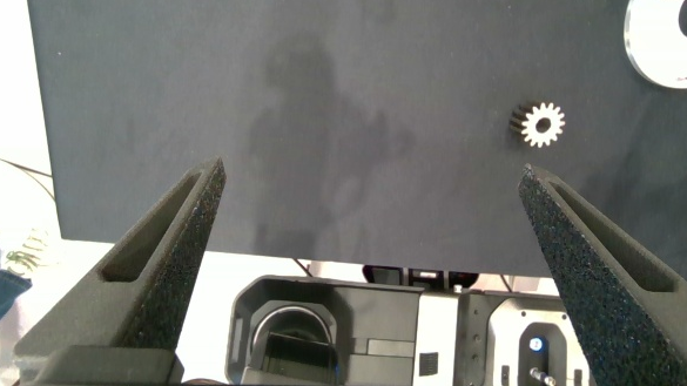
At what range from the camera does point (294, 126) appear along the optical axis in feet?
1.20

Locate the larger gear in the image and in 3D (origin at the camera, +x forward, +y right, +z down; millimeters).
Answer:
(541, 123), at (365, 191, -67)

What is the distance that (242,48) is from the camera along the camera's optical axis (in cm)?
33.7

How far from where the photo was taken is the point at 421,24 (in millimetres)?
340

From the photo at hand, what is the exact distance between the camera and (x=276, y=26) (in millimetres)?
333

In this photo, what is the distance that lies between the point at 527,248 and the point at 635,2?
258mm

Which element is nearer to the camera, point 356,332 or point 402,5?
point 402,5

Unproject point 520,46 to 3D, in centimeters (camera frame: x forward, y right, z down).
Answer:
(35.3, 16.6, -13.8)

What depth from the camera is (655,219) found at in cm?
43.0

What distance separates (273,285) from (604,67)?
1.390 feet

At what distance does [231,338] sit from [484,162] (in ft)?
1.20

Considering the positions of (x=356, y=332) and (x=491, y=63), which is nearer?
(x=491, y=63)

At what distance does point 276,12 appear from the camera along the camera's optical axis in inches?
12.94

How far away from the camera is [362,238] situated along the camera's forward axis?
412 millimetres

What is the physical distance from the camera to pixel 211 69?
1.121ft

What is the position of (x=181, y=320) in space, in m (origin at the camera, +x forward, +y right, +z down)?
(0.092, -0.039, 0.031)

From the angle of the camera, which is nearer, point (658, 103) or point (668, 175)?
point (658, 103)

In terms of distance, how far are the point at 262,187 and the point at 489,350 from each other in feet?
1.25
